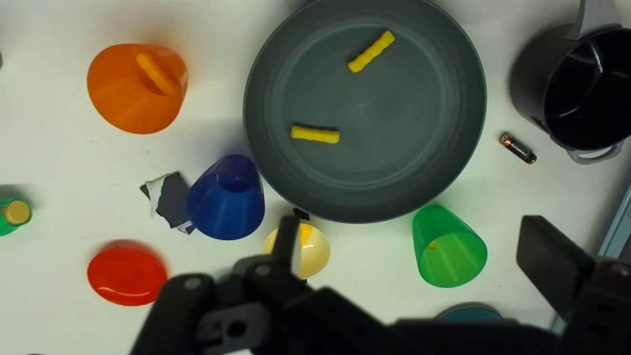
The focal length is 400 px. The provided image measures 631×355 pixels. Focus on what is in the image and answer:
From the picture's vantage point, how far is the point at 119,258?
1.701 feet

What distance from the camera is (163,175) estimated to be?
0.48 meters

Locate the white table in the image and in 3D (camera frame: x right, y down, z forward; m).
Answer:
(111, 159), at (-0.230, -0.020, 0.467)

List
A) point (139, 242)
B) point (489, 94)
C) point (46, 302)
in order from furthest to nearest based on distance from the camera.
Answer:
point (46, 302) > point (139, 242) > point (489, 94)

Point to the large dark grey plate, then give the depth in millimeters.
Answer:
(393, 143), 465 millimeters

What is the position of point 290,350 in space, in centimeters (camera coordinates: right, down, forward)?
(-0.6, 4.2, 9.8)

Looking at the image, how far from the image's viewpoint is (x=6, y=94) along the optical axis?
431 mm

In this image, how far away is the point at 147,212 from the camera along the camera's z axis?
0.50 metres

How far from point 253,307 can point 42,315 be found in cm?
59.5

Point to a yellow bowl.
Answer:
(314,255)

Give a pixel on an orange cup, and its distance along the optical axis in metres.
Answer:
(134, 98), 0.410 metres

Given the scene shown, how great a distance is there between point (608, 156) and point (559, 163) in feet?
0.24

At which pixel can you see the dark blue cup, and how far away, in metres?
[226,207], 0.420 metres

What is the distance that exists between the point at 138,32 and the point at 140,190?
0.591 feet

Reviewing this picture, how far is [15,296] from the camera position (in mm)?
548

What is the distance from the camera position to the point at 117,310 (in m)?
0.57

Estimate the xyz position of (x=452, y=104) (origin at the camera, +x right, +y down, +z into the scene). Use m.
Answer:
(0.151, -0.081, 0.440)

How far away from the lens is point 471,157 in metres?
0.48

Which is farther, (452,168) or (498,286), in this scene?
(498,286)

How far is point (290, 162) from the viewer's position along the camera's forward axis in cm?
46.6

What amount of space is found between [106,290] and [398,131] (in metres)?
0.42

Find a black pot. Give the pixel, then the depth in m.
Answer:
[531,81], 0.389 m

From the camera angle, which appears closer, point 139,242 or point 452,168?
point 452,168
